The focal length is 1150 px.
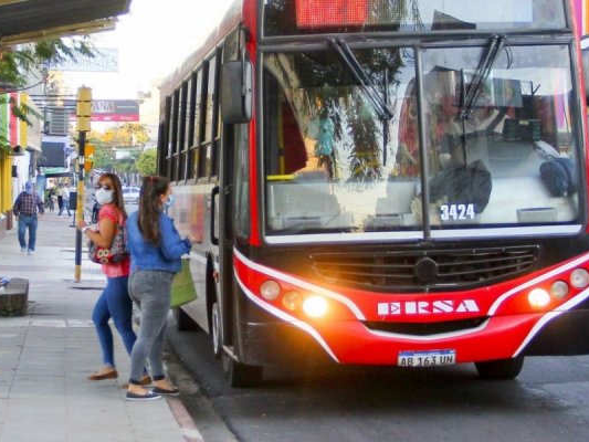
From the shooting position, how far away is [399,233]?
8044 millimetres

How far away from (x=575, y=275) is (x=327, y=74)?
2284mm

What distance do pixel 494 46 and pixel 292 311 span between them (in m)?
2.39

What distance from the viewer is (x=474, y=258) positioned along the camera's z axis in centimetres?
811

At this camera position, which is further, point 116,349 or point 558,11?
point 116,349

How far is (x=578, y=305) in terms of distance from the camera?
8.24 meters

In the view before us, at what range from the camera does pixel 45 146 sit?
62171 mm

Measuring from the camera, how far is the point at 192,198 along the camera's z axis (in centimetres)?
1139

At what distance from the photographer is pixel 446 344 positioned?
26.4ft

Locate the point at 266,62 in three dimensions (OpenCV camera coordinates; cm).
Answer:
(-20, -113, 817)

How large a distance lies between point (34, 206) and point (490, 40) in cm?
2056

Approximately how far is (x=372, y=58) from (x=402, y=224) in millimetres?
1220

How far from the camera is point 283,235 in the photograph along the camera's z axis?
26.4 feet

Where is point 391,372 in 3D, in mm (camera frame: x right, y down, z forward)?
(889, 1389, 10505)

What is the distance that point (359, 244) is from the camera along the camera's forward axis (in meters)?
7.98

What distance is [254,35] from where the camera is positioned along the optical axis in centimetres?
818

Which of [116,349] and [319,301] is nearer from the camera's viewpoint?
[319,301]

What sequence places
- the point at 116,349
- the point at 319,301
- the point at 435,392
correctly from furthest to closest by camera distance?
the point at 116,349 > the point at 435,392 > the point at 319,301

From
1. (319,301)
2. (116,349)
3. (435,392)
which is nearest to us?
(319,301)

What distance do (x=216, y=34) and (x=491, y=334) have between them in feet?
12.1

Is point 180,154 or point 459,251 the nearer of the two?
point 459,251

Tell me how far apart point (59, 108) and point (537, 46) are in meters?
41.3

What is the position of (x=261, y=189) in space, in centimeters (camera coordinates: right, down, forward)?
(-23, -22, 809)
